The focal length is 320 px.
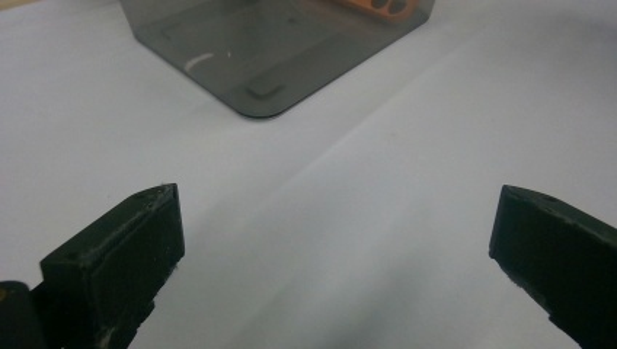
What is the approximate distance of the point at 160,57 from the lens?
23.9cm

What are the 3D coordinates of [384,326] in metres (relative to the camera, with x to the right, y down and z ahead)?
(0.032, 0.063, 0.130)

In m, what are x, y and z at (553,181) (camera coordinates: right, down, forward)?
(0.142, 0.004, 0.182)

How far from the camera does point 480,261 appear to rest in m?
0.150

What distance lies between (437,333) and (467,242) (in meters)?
0.049

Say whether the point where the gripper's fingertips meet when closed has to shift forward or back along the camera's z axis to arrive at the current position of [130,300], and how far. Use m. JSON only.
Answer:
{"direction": "back", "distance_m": 0.052}

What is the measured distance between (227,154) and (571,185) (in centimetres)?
19.9

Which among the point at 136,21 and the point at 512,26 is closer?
the point at 136,21

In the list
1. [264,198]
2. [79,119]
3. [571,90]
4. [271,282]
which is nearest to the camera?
[271,282]

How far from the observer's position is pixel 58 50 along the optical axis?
0.241 meters

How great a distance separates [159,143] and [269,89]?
8.1cm

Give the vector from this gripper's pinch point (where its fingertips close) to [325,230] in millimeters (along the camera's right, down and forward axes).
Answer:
(-1, 20, 42)

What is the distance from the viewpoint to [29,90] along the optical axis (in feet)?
0.690

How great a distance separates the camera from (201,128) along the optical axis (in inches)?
7.66

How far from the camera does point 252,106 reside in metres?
0.207

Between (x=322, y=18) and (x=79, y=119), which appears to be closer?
(x=79, y=119)

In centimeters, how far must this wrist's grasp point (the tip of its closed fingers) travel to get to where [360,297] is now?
5.3

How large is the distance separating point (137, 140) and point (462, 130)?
20.2 cm

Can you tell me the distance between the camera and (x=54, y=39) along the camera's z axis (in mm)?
249

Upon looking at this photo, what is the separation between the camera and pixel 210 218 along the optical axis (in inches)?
6.18

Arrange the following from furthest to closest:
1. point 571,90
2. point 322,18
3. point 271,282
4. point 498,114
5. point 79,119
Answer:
1. point 322,18
2. point 571,90
3. point 498,114
4. point 79,119
5. point 271,282

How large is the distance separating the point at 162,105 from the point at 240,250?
0.119m

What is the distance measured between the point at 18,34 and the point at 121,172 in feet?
0.620

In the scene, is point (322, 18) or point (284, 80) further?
point (322, 18)

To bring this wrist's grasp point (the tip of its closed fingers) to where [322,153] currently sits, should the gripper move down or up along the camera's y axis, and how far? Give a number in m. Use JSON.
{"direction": "up", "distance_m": 0.020}

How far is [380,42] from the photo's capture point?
26.0cm

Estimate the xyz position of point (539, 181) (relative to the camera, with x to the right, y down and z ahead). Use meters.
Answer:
(0.133, 0.004, 0.182)
